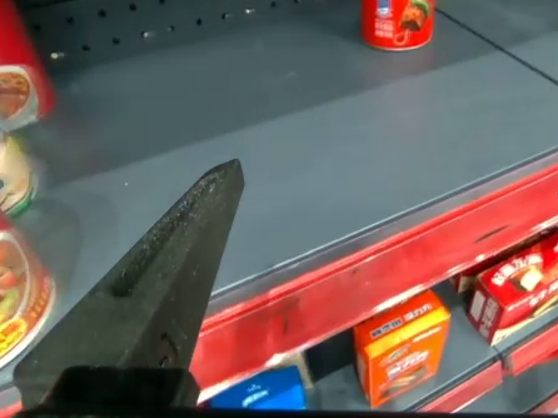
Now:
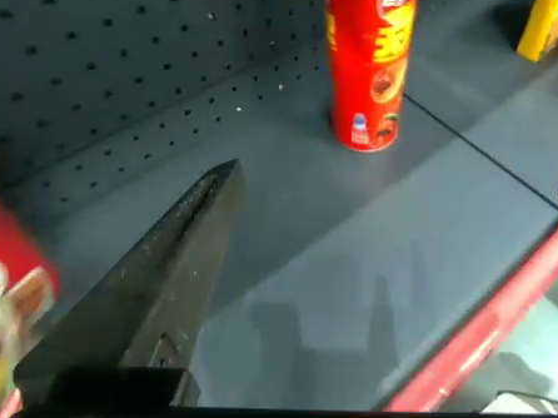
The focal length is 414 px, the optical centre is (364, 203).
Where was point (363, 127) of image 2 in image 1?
[387, 12]
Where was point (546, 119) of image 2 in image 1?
out of view
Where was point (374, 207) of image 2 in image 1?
[383, 92]
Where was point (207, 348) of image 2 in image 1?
[157, 176]
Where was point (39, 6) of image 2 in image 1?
out of view
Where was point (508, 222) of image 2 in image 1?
[543, 122]
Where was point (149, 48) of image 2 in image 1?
out of view
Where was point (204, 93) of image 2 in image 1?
out of view
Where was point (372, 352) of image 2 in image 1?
[334, 209]
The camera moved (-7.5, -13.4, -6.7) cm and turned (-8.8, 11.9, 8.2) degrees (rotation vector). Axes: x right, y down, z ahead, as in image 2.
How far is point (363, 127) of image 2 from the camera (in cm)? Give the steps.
Match in image 1: (387, 12)
Lens distortion: small
Without the rotation = (387, 12) rotated by (8.8, -11.9, -8.2) degrees = (263, -71)
Parallax in y = -71 - 127 = -198 px
Pixels from centre = -71 - 203 = -274 px
Depth = (focal length * move down - pixels from centre * move ahead) / parallax = (414 * (-13.4) - (-274) * (-6.7)) / (-198) = (-5547.6 - 1835.8) / (-198) = -7383.4 / (-198) = 37.3 cm
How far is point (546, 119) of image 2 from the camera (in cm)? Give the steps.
Match in image 1: out of view, so can't triangulate
Depth: about 44.4 cm
